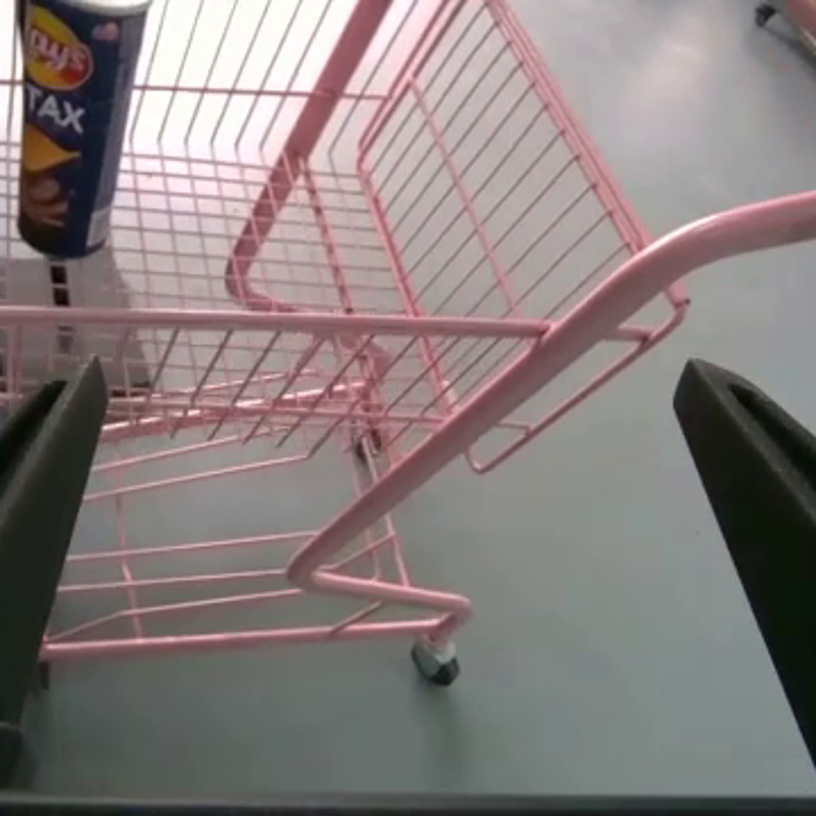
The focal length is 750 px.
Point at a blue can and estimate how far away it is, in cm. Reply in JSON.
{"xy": [78, 32], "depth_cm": 42.2}
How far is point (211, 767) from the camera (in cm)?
96.3
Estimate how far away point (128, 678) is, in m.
0.991
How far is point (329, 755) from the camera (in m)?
1.005
